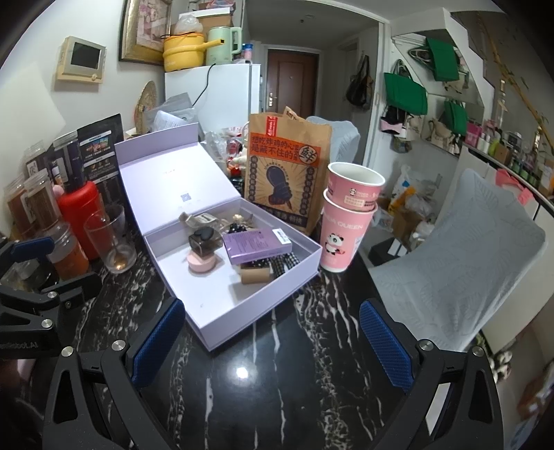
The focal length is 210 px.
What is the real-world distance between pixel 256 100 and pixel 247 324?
1.061 metres

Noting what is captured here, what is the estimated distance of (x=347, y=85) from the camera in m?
2.111

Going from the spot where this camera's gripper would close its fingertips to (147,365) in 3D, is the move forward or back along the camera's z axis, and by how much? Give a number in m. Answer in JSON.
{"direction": "back", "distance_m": 0.068}

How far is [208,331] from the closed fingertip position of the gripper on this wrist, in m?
0.139

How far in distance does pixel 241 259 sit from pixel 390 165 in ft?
6.978

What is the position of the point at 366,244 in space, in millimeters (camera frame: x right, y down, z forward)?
(744, 64, 1581)

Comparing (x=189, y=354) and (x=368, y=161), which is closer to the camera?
(x=189, y=354)

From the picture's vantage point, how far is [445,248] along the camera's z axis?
0.577m

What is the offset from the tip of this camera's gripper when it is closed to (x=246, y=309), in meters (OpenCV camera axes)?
(-0.034, 0.055, 0.126)

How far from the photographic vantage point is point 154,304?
290 millimetres

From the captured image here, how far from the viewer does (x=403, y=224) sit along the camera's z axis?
61.95 inches

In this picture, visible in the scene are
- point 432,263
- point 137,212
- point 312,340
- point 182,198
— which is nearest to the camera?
point 312,340

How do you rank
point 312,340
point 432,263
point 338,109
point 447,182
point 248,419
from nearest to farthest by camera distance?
1. point 248,419
2. point 312,340
3. point 432,263
4. point 447,182
5. point 338,109

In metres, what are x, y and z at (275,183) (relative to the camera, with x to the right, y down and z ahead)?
(0.004, -0.103, 0.406)

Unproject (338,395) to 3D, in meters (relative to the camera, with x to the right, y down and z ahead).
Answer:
(0.079, 0.193, 0.198)

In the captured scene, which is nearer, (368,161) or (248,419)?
(248,419)

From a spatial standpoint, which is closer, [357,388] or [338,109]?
[357,388]

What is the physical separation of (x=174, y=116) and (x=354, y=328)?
73.1cm

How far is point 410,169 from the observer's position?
5.597 ft

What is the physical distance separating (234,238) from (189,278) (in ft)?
0.376

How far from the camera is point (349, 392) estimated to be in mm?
200

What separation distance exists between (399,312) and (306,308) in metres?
0.483

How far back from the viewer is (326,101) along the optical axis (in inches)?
114.34

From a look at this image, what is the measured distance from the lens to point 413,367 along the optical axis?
0.054 meters

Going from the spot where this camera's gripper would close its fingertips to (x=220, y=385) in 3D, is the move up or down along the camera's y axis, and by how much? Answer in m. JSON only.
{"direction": "down", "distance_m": 0.143}

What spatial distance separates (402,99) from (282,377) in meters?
1.975

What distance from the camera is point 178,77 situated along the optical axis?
0.791 metres
